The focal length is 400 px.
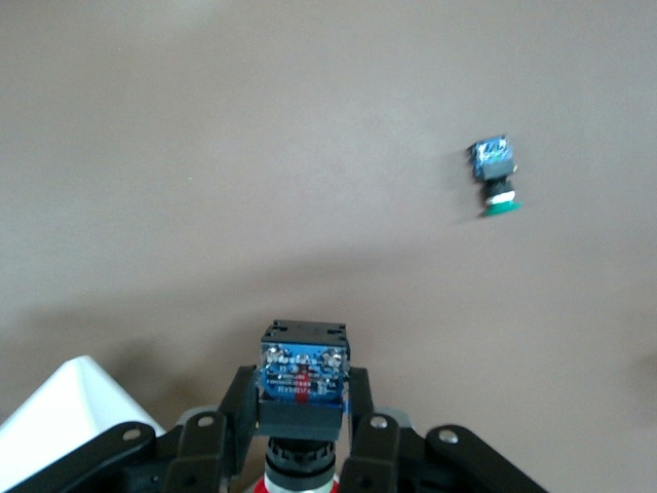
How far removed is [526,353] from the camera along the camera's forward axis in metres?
0.455

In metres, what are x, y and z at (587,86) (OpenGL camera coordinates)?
(0.277, 0.174, -0.425)

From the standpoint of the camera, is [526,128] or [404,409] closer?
[526,128]

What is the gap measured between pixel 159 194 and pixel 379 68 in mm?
276

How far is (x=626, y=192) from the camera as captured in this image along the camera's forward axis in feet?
1.430

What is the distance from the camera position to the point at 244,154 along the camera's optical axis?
434 mm

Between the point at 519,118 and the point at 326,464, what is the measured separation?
409 millimetres

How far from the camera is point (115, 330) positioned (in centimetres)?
45.4

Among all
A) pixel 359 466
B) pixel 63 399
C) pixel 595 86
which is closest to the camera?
pixel 359 466

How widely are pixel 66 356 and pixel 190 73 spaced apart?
353 mm

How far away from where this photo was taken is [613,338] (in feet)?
1.485

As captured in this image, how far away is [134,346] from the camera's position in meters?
0.456

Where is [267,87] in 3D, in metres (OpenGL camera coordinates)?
(-0.069, 0.173, -0.427)

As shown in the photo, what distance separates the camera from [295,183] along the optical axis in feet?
1.433

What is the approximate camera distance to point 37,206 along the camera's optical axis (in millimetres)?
440

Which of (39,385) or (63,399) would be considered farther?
(39,385)

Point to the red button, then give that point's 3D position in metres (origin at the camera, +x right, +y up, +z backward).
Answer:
(305,375), at (-0.010, -0.048, -0.149)

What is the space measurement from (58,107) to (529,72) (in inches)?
20.17
